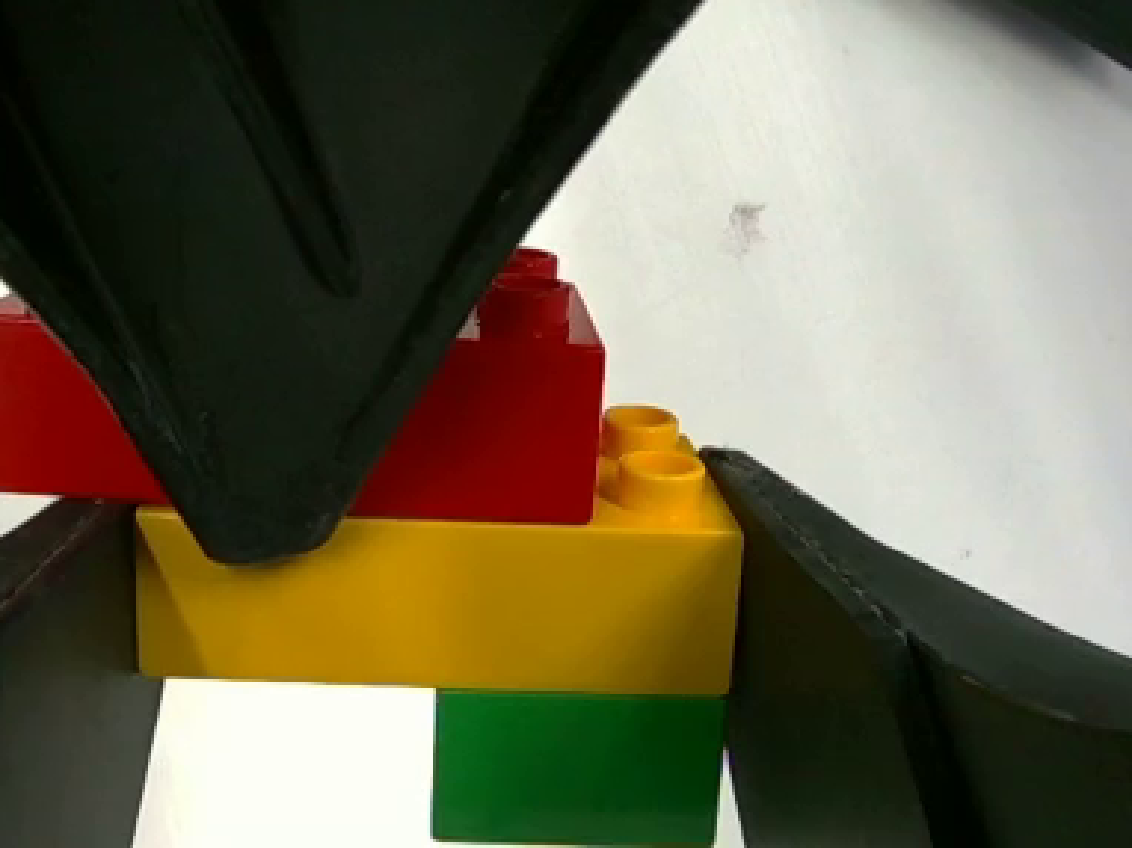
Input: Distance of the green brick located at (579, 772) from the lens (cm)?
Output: 12
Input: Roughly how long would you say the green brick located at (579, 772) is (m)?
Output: 0.03
